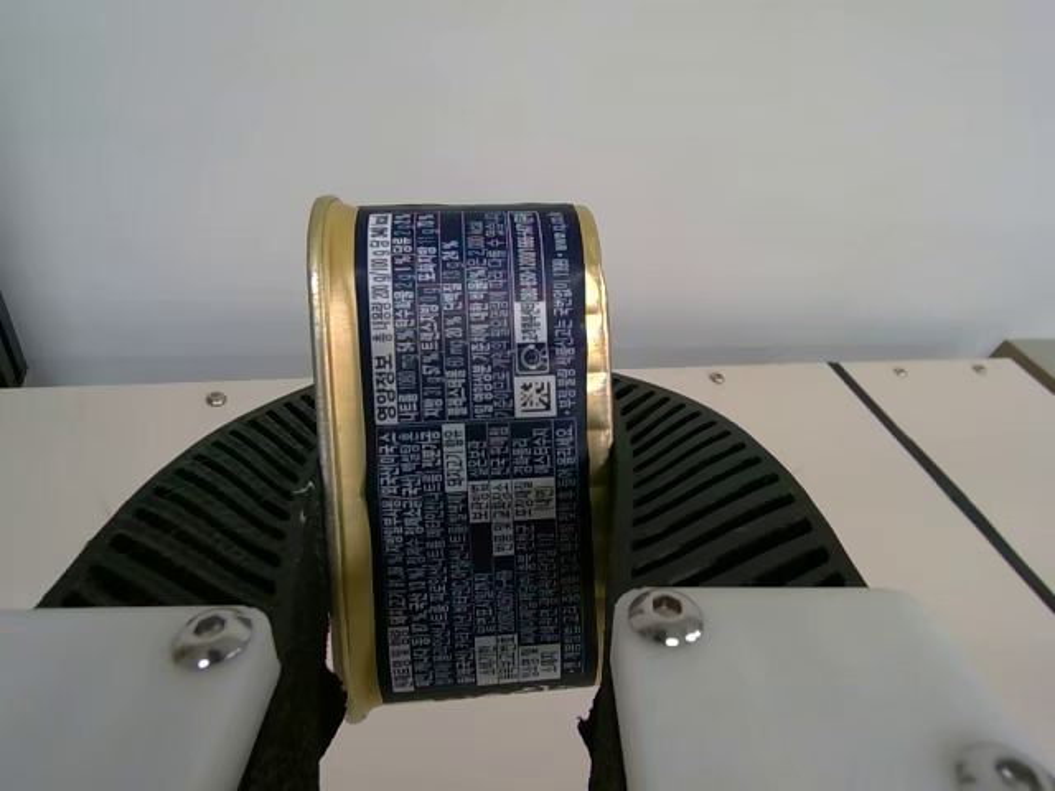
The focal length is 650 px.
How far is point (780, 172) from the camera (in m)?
0.532
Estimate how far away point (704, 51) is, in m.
0.448
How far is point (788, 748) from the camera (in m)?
0.056
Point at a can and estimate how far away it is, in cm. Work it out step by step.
Pixel: (459, 317)
Edge pixels: (452, 206), (483, 693)
Size in pixels = √((483 - 452)² + (693 - 206)²) = 488 px
Physical size ≈ 8.1 cm
Depth = focal length × physical size / size in pixels = 650 × 8.1 / 488 = 10.8 cm
